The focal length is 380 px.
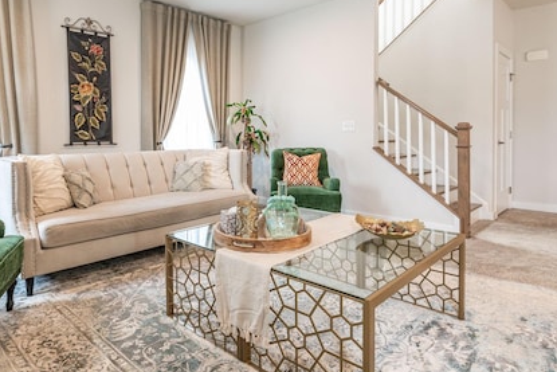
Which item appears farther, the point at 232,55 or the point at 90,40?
the point at 232,55

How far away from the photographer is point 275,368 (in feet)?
5.56

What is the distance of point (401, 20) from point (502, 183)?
2.48m

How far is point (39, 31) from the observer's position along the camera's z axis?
3355mm

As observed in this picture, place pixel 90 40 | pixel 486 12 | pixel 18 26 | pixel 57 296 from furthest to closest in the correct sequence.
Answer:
pixel 486 12 > pixel 90 40 > pixel 18 26 > pixel 57 296

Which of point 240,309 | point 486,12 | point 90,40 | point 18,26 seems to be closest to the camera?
point 240,309

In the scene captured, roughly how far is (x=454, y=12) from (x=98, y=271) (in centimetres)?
488

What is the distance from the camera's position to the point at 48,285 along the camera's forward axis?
97.1 inches

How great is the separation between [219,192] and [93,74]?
6.37 feet

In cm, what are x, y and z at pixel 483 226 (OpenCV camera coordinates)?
(217, 41, 458)

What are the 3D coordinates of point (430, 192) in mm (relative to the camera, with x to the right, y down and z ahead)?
(1524, 46, 4247)

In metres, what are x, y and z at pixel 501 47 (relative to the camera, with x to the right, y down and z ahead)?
(2.63, -1.69, 4.91)

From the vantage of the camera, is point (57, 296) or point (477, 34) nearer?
point (57, 296)

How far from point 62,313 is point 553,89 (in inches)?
240

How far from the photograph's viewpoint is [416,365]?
185cm

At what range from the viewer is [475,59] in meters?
4.73

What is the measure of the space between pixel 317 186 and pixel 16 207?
9.86 ft

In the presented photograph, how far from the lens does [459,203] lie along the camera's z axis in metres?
3.97

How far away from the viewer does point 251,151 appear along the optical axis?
522 centimetres

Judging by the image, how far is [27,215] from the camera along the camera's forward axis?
239 cm

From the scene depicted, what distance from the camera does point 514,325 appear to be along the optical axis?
2280mm

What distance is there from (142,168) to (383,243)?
2.37m

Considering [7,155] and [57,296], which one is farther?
[7,155]
